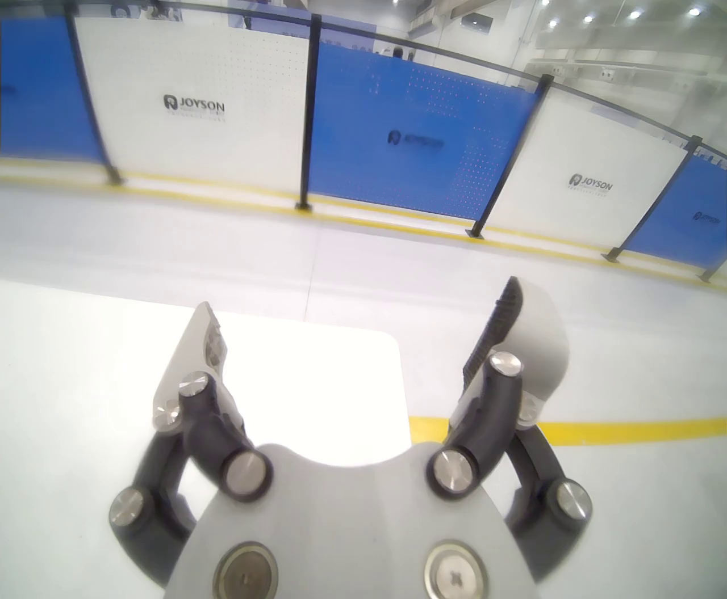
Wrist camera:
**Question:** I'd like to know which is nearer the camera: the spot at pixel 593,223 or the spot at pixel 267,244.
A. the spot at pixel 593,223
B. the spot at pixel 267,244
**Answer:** B. the spot at pixel 267,244

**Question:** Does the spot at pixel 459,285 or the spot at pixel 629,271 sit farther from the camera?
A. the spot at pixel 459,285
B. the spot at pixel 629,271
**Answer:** B. the spot at pixel 629,271

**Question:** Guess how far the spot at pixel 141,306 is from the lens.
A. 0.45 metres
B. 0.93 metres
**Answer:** A. 0.45 metres

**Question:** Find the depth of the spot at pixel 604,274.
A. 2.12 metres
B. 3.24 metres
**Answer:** A. 2.12 metres

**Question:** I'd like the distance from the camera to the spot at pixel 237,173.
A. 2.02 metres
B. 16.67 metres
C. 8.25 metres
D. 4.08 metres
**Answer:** A. 2.02 metres

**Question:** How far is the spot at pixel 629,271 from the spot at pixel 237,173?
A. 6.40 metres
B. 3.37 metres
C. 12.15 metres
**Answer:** B. 3.37 metres

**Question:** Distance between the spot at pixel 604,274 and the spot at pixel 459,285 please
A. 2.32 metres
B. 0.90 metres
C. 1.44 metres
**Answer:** C. 1.44 metres

